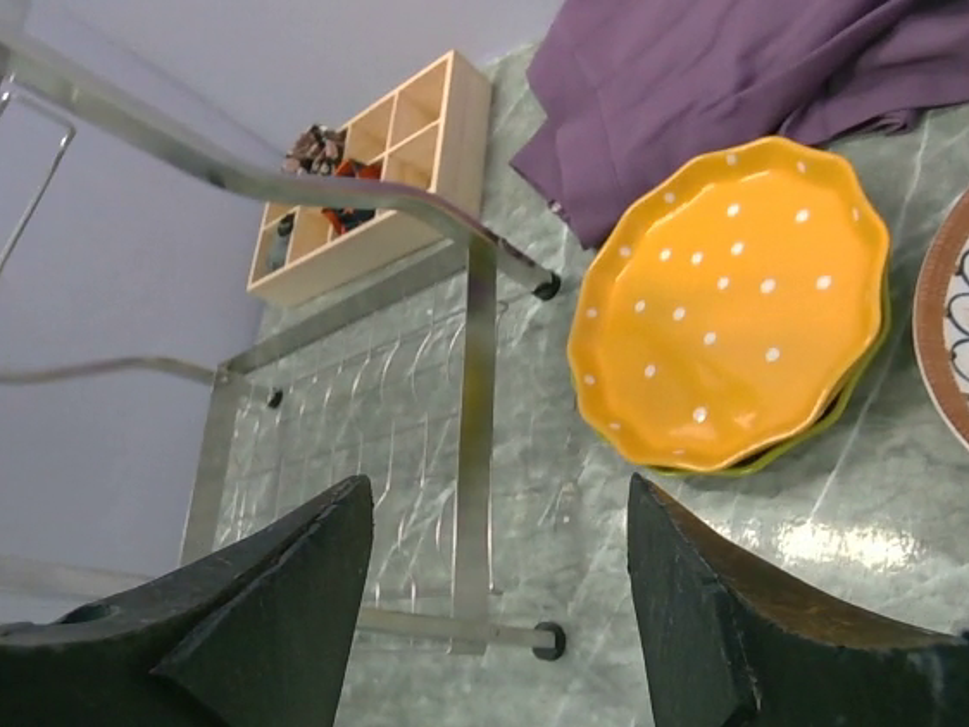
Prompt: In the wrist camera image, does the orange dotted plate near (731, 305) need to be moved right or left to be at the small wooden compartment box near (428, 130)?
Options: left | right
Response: left

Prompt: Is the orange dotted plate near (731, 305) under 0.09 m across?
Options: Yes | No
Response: No

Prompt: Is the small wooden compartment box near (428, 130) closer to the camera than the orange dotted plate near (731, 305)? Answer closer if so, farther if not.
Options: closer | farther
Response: farther

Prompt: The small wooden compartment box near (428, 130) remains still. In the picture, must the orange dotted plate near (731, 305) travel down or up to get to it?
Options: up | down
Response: up

